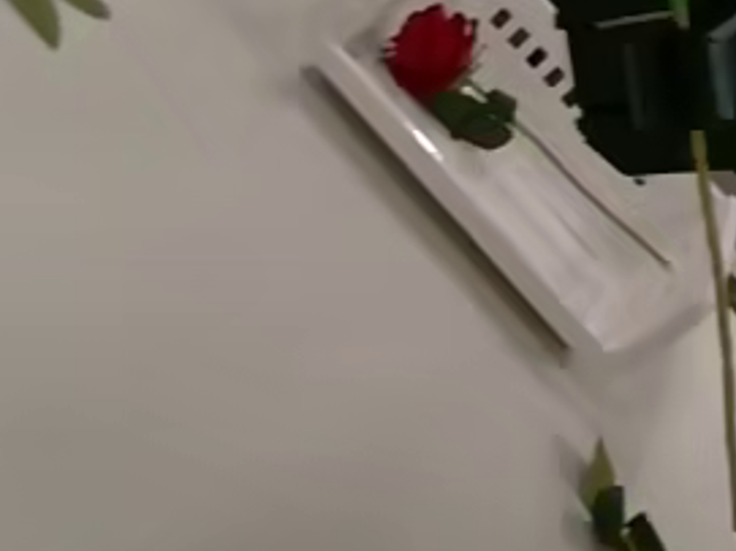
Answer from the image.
Q: Is the red flower seen at [427, 55]'s width under 10 cm? (Y/N)
A: Y
Q: what is distance of the red flower seen at [427, 55] to the camera
A: 88.0 cm
